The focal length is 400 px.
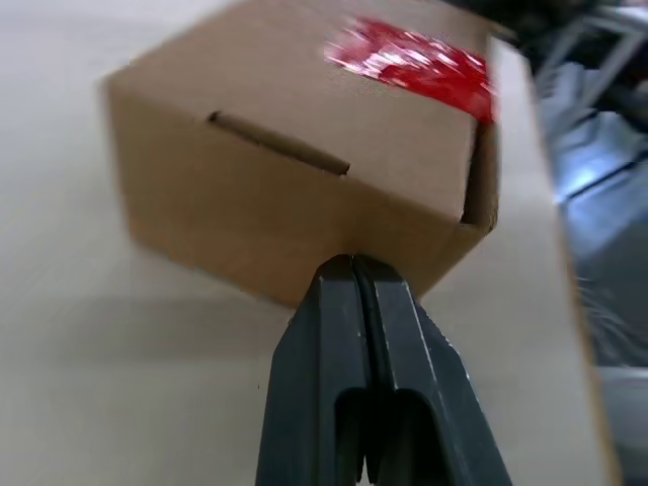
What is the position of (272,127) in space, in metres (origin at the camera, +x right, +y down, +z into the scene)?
(-0.011, -0.026, 0.086)

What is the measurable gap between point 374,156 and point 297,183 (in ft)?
0.059

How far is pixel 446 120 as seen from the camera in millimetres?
109

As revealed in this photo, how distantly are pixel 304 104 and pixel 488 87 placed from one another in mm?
70

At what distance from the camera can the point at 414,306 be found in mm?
70

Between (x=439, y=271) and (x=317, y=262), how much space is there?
0.030m

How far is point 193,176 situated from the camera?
0.097 metres

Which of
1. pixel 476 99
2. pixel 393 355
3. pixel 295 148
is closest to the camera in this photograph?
pixel 393 355

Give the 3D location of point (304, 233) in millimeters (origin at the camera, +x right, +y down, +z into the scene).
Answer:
(-5, -3, 98)

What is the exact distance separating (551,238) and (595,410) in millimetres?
95

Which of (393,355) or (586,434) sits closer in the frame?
(393,355)

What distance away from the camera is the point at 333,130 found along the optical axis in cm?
9.2

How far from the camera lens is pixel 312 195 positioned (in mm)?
90

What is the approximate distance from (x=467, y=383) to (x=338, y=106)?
0.233 ft

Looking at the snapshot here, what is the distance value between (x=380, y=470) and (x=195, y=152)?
75 millimetres

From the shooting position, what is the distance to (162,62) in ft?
0.313

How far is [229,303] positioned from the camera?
0.124 meters

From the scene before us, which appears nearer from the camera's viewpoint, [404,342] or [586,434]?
[404,342]

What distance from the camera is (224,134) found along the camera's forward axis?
0.280 feet

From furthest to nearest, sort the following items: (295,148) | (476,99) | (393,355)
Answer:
(476,99), (295,148), (393,355)

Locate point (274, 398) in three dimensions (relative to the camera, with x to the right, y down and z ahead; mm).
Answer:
(-7, 22, 58)

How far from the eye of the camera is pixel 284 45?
0.118 metres
